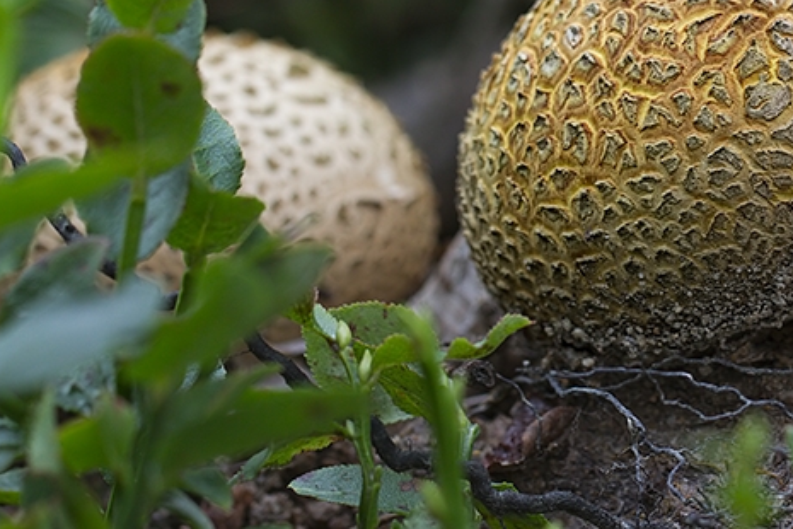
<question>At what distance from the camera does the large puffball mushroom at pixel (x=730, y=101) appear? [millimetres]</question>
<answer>Approximately 209mm.</answer>
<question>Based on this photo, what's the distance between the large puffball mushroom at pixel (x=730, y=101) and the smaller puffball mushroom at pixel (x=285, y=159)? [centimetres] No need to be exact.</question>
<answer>They're about 10cm apart.</answer>
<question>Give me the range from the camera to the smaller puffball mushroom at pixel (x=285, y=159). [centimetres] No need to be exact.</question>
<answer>That's 28cm.</answer>
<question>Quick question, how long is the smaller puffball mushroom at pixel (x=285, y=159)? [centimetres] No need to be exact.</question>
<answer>Maybe 7cm.</answer>
